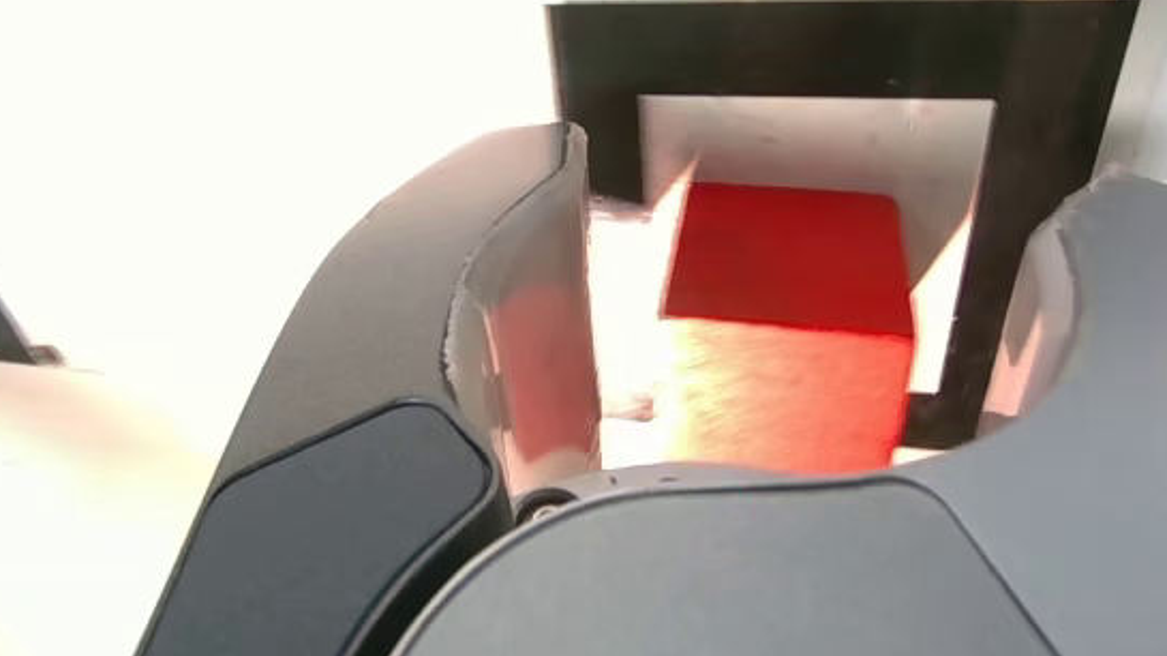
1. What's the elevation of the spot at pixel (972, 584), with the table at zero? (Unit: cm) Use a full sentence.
Measured up from the table, the spot at pixel (972, 584) is at 10.5 cm.
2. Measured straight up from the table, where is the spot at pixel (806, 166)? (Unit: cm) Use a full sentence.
The spot at pixel (806, 166) is 0.0 cm above the table.
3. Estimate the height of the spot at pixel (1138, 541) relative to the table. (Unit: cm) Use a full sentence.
Relative to the table, the height of the spot at pixel (1138, 541) is 9.9 cm.
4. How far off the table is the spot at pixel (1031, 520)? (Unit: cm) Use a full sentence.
Relative to the table, the height of the spot at pixel (1031, 520) is 9.9 cm.
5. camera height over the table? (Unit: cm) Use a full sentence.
The camera is 14.0 cm above the table.
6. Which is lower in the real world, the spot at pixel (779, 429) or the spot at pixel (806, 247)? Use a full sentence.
Of the spot at pixel (779, 429) and the spot at pixel (806, 247), the spot at pixel (806, 247) is lower.
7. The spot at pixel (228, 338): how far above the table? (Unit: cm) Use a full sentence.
The spot at pixel (228, 338) is 0.0 cm above the table.
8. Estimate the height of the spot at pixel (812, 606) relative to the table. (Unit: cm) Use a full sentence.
Measured up from the table, the spot at pixel (812, 606) is at 10.8 cm.
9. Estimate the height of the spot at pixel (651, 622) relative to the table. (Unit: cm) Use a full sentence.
Relative to the table, the height of the spot at pixel (651, 622) is 11.0 cm.
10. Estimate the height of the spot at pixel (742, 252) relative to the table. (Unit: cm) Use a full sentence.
The spot at pixel (742, 252) is 2.1 cm above the table.
